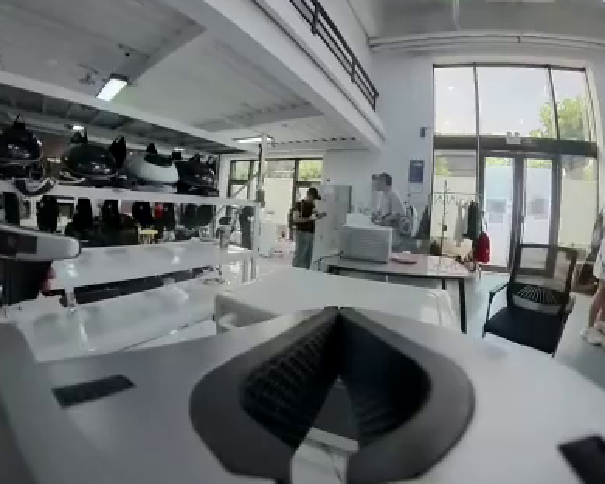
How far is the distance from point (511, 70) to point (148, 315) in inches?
261.78

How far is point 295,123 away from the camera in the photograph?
383.0 cm

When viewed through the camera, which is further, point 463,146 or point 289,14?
point 463,146

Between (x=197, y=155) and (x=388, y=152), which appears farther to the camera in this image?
(x=388, y=152)

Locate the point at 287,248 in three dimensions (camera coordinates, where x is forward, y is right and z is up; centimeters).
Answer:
(587.7, -36.5, -17.6)

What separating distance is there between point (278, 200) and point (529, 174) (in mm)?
5625

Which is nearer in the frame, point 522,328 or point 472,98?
point 522,328

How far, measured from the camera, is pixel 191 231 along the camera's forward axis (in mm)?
2296

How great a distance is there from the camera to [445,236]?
12.667 feet

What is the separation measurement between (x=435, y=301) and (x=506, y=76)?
5548mm

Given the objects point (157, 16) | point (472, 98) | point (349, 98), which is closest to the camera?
point (157, 16)

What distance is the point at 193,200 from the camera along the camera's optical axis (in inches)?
58.99

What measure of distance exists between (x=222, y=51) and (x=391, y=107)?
11.902ft

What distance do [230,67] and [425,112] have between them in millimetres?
3735

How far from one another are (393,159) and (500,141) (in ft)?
7.182

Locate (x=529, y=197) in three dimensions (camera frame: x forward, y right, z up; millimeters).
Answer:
(3027, 4112, 624)

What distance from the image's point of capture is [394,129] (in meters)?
4.177

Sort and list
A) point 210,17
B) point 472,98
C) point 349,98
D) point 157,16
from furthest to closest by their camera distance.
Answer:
point 472,98 → point 349,98 → point 157,16 → point 210,17

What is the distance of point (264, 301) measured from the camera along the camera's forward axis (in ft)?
1.400

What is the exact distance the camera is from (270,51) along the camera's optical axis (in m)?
1.583

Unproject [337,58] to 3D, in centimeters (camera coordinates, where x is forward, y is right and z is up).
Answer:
(278.7, 43.9, 271.5)

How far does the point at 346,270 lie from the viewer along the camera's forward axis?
5.900 feet

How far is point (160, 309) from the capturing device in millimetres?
1771
